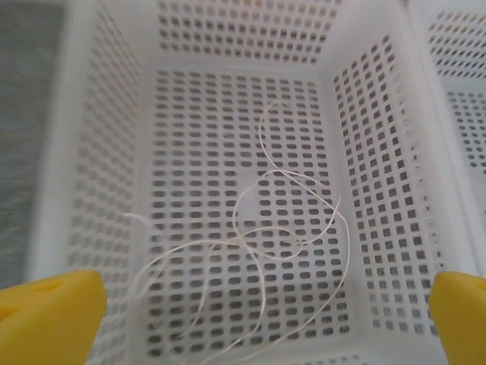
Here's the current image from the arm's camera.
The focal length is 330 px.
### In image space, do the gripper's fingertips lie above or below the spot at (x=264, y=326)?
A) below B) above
B

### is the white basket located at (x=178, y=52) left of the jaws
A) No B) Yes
B

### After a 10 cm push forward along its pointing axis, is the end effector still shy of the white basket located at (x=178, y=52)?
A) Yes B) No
A

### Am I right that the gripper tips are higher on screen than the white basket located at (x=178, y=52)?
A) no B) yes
A

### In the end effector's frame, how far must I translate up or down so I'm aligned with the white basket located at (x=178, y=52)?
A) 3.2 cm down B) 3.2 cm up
B

